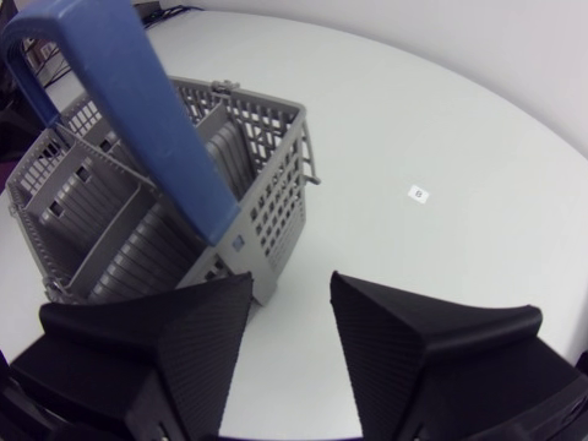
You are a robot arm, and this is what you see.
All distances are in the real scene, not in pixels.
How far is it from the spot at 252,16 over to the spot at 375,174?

506 mm.

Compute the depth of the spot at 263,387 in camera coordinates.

173 mm.

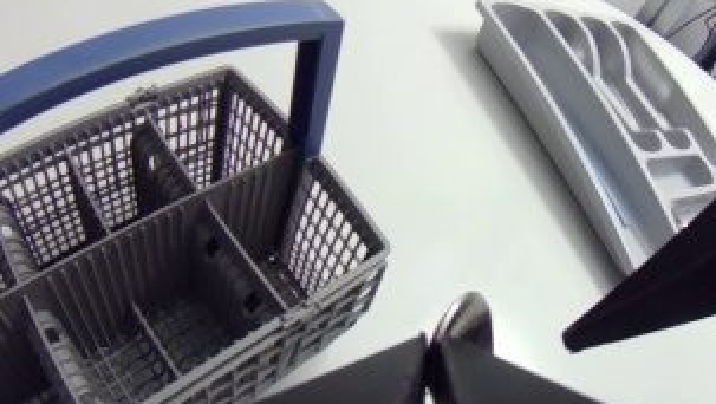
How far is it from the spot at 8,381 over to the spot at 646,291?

295 mm.

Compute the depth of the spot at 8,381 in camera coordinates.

229 mm.

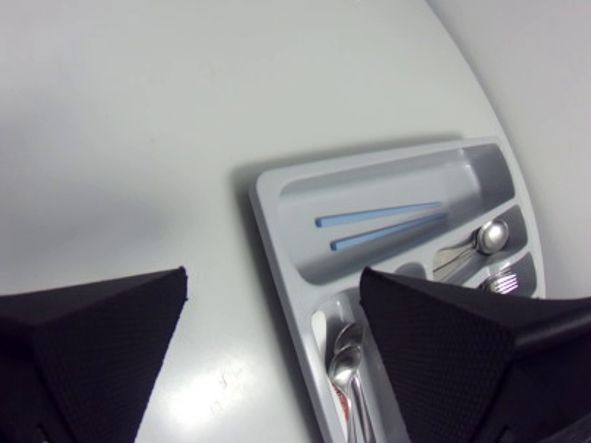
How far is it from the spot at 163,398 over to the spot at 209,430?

40 mm.

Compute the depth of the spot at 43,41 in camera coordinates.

176 mm.

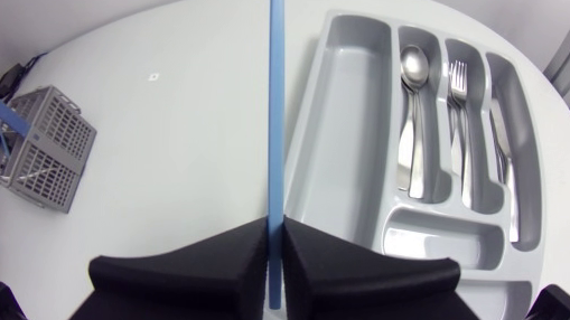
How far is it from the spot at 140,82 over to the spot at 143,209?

223 mm.

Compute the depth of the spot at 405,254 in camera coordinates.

199 mm.

